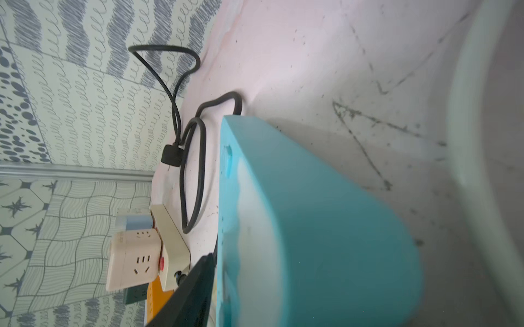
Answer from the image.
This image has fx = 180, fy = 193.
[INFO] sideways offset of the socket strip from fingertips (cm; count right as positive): -11
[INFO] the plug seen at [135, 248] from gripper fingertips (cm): 24
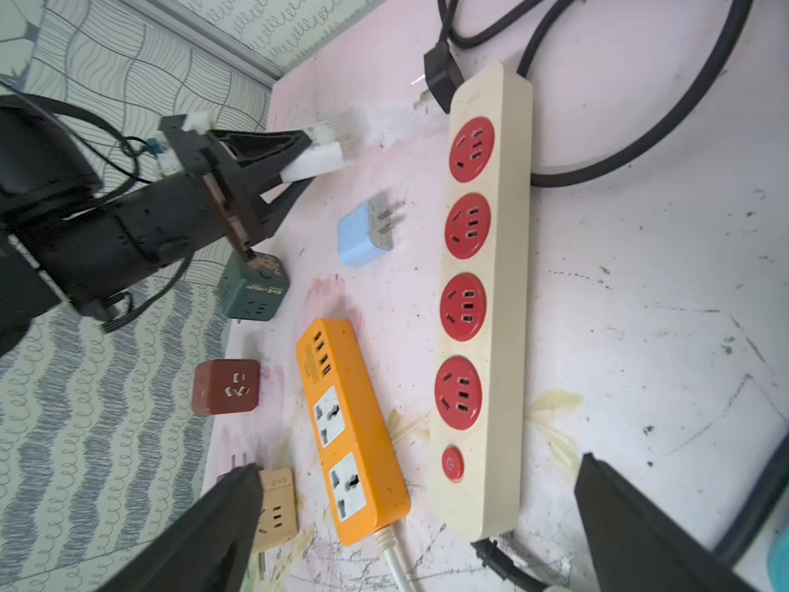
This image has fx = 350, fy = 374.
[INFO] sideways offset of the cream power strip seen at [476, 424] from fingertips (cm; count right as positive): 3
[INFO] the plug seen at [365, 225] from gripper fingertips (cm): 22
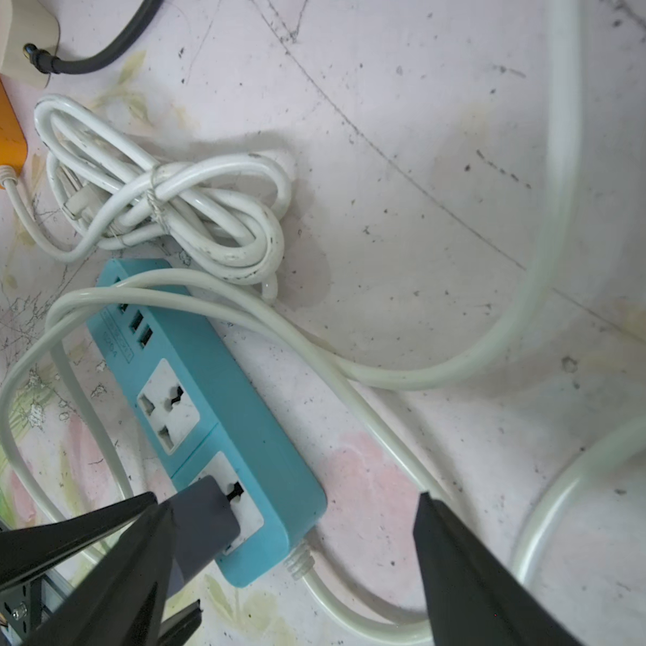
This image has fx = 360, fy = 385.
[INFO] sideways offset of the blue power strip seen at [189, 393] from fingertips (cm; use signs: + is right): -5
